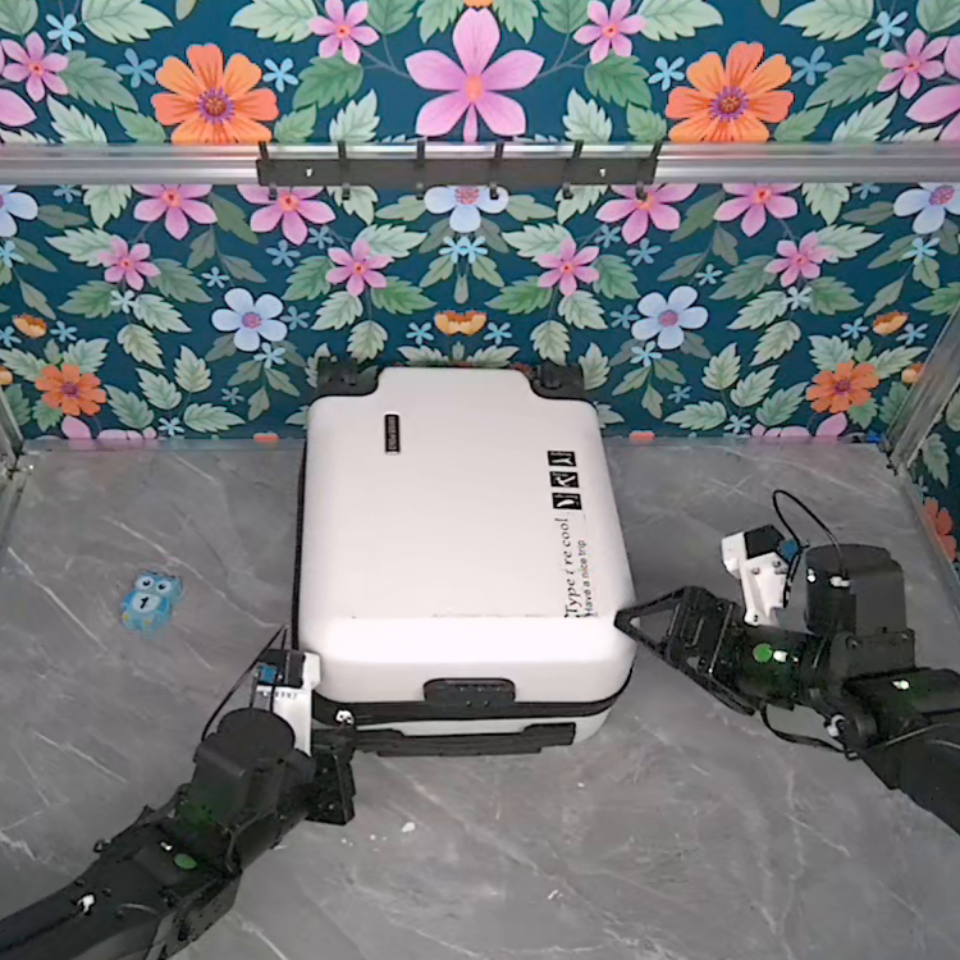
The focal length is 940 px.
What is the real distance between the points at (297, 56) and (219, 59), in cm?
7.3
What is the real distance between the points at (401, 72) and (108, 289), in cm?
41.6
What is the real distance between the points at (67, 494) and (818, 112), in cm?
94.8
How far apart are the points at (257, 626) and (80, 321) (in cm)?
42.2
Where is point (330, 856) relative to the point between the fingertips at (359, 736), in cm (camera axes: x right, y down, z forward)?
-2.8, 11.9, 2.4
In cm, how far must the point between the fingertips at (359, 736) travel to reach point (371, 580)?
14.8
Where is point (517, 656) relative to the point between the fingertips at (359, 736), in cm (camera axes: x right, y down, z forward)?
14.1, -8.1, -4.8
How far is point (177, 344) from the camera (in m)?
1.136
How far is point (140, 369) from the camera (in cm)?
117.0
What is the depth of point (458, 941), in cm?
84.0
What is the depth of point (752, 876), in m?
0.874
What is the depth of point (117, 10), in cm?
84.2
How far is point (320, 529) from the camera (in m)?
0.877
